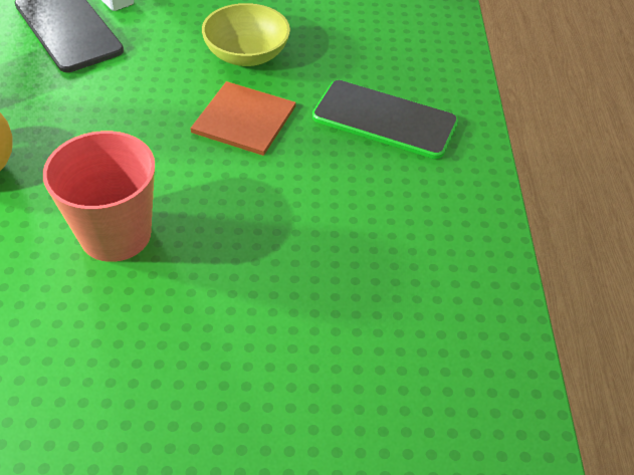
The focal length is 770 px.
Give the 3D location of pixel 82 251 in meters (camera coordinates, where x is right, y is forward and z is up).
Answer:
(-0.207, 0.682, -0.012)

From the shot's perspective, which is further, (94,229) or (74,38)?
(74,38)

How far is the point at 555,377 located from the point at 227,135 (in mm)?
388

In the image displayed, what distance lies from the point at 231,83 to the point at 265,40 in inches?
3.42

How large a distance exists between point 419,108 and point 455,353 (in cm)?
29.3

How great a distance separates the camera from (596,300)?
1.499 metres

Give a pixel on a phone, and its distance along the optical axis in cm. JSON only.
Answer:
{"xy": [386, 119], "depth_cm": 79.9}

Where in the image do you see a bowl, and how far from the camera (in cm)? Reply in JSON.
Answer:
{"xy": [245, 33], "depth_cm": 88.7}

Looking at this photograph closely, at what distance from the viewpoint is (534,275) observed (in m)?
0.686

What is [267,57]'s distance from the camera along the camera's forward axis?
32.77 inches

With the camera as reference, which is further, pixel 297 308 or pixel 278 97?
pixel 278 97

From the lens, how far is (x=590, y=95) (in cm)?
189.8

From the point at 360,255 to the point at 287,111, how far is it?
0.644 ft

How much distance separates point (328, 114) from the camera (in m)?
0.799

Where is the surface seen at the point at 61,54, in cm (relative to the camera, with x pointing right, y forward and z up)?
(-28.0, 84.4, 20.0)

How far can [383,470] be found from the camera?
22.22 inches

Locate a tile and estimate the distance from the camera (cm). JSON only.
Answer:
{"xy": [243, 117], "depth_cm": 79.4}

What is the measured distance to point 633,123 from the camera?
1.840m

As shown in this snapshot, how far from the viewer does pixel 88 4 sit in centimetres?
90.7

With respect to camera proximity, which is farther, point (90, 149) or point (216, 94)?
point (216, 94)
